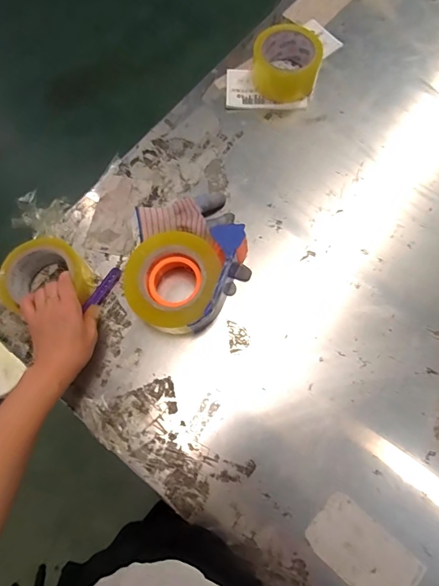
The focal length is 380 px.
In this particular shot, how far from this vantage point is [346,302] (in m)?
0.532

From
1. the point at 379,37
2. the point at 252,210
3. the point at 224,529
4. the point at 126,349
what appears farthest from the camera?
the point at 379,37

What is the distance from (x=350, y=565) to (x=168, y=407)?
10.99 inches

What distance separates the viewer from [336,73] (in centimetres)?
62.6

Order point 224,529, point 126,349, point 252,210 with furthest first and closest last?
point 252,210 → point 126,349 → point 224,529

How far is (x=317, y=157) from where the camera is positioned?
23.39 inches

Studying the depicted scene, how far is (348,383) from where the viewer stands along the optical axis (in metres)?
0.504

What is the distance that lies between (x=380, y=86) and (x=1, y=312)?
0.680m

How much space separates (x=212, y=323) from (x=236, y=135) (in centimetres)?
30.4

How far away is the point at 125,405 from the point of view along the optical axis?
50.1 centimetres

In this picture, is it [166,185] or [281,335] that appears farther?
[166,185]

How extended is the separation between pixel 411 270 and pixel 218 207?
0.289 metres

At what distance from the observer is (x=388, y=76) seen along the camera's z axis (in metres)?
0.623

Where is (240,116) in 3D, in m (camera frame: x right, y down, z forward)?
(0.033, -0.284, 0.617)

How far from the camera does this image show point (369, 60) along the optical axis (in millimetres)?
631

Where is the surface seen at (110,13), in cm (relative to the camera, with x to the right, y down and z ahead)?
(-46.2, -118.2, 161.7)

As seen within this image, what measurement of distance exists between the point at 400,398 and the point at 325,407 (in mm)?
98

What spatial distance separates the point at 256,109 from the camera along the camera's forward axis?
0.619m

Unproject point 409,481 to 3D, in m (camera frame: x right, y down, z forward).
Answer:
(0.233, 0.230, 0.468)

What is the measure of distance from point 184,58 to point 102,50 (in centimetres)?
35.5

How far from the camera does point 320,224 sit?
56.5 cm

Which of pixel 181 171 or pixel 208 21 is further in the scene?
pixel 208 21

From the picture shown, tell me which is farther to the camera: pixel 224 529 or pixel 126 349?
pixel 126 349
